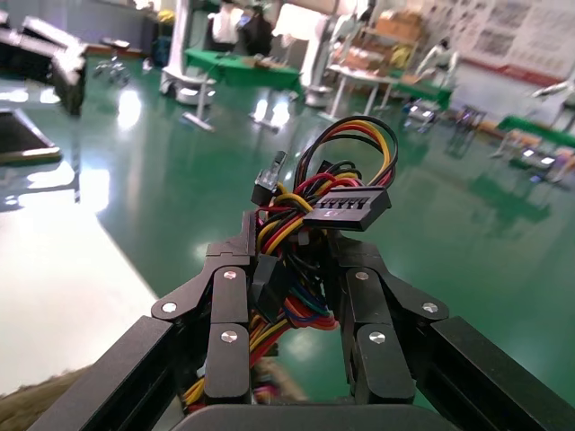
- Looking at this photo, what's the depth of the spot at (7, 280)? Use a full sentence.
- The depth at the spot at (7, 280) is 74 centimeters.
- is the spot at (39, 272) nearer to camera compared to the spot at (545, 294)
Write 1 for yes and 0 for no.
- 1
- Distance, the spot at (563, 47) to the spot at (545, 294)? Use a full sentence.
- The 3D distance between the spot at (563, 47) and the spot at (545, 294) comes to 504 centimeters.
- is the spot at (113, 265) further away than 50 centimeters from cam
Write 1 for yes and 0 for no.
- 1
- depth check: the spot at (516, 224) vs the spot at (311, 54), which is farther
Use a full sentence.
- As for the spot at (516, 224) and the spot at (311, 54), the farther away is the spot at (311, 54).
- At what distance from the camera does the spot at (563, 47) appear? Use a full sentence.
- The distance between the lens and the spot at (563, 47) is 605 centimeters.
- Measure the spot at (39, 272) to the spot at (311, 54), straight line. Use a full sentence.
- The direct distance between the spot at (39, 272) and the spot at (311, 54) works out to 545 centimeters.
